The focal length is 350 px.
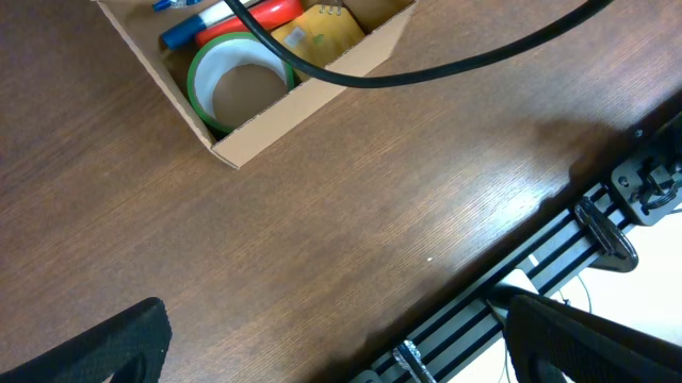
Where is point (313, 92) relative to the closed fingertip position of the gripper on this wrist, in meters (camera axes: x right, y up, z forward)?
(-0.022, 0.117, 0.190)

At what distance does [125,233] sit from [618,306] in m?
0.512

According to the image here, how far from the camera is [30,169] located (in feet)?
1.054

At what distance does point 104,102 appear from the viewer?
33.1 centimetres

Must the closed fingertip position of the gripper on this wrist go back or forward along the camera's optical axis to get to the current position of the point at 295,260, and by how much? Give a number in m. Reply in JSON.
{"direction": "forward", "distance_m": 0.245}

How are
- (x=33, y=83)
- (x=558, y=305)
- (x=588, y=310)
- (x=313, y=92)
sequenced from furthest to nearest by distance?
(x=588, y=310), (x=33, y=83), (x=313, y=92), (x=558, y=305)

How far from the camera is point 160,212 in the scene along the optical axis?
330 millimetres

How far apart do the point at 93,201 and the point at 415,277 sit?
1.050 feet

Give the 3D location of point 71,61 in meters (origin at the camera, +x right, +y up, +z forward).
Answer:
(-0.261, 0.127, 0.330)

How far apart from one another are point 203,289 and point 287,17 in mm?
273

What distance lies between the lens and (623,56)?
0.385 metres

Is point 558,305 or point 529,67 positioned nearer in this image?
point 558,305

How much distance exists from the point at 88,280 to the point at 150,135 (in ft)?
0.484

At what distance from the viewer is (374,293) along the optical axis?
1.133 ft

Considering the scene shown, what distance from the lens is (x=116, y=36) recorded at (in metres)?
0.335

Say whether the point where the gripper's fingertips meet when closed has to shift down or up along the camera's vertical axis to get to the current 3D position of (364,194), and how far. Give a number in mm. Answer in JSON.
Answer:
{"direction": "up", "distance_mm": 32}

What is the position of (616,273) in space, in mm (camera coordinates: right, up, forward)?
(297, -89, 370)

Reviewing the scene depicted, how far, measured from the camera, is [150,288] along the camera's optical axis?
1.068 ft

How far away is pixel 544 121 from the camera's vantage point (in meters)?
0.372

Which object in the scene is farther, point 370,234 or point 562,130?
point 562,130

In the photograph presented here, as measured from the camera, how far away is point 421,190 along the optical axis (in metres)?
0.355

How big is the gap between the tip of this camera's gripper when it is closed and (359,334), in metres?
0.269

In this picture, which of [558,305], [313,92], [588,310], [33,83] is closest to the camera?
[558,305]

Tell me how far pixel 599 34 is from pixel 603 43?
0.011 m

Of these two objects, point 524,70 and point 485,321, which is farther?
point 524,70

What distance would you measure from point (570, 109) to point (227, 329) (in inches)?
16.79

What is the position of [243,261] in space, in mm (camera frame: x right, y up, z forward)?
(-95, -67, 335)
